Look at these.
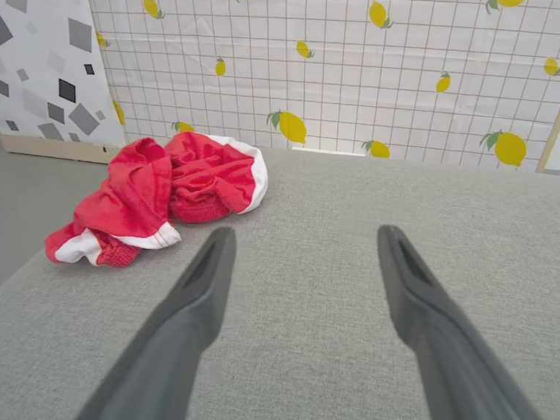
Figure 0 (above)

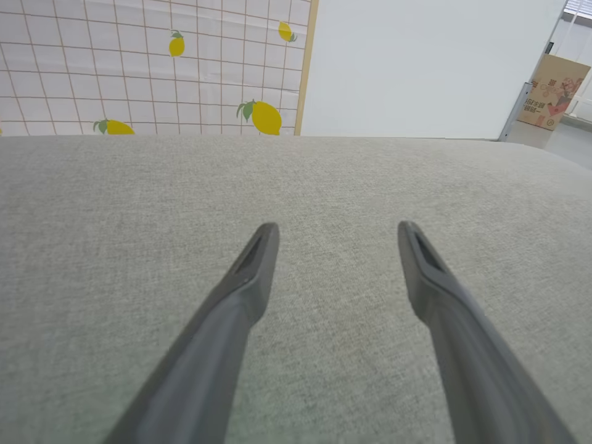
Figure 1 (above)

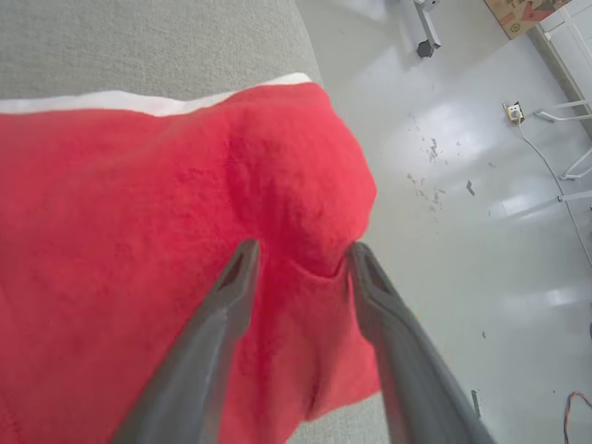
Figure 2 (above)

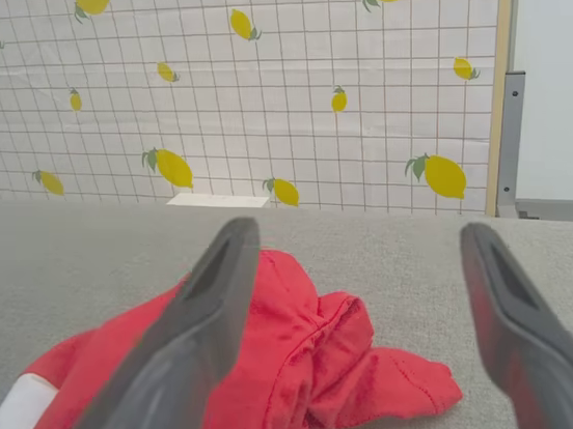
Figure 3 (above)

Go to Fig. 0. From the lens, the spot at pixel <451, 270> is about 30.0 cm away.
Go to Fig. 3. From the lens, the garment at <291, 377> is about 23.2 cm away.
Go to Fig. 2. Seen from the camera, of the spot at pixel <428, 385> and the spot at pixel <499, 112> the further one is the spot at pixel <499, 112>.
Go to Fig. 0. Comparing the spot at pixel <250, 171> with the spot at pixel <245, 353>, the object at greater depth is the spot at pixel <250, 171>.
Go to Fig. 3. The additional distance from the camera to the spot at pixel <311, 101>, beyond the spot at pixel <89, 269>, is 51.8 cm.
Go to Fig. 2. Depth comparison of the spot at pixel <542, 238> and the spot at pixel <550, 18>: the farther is the spot at pixel <550, 18>.
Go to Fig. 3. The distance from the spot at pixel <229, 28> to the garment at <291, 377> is 84.9 cm.
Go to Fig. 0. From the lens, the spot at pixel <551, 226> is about 34.7 cm away.
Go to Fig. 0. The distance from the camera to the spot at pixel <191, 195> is 34.4 cm.
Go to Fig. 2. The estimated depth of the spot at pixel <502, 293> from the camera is 105.4 cm.
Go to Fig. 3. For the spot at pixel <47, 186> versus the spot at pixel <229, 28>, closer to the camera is the spot at pixel <229, 28>.
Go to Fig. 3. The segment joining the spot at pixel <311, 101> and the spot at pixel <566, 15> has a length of 51.3 cm.
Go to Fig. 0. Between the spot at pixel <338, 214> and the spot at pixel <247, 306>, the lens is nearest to the spot at pixel <247, 306>.
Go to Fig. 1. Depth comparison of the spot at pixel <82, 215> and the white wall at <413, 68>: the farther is the white wall at <413, 68>.
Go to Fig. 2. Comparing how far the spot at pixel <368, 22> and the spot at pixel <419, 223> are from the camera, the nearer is the spot at pixel <419, 223>.
